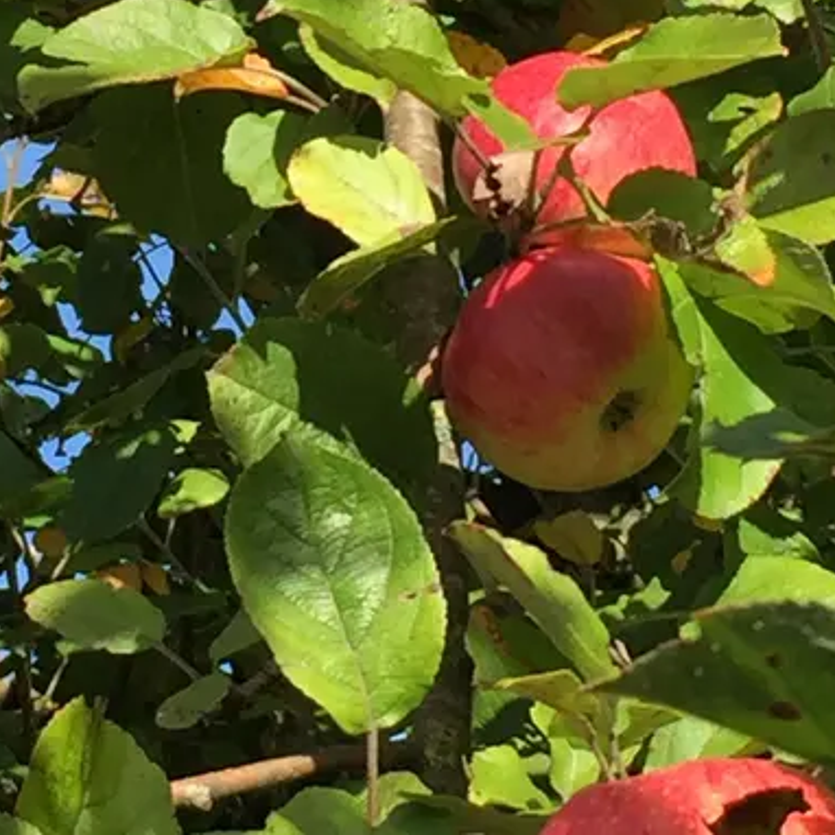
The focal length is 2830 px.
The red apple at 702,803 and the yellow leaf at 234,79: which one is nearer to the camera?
the red apple
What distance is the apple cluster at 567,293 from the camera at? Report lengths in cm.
81.0 cm
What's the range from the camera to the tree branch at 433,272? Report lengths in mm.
888 mm
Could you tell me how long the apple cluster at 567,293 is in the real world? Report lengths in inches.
5.0 in
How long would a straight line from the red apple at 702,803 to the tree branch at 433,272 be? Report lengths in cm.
28.7 cm
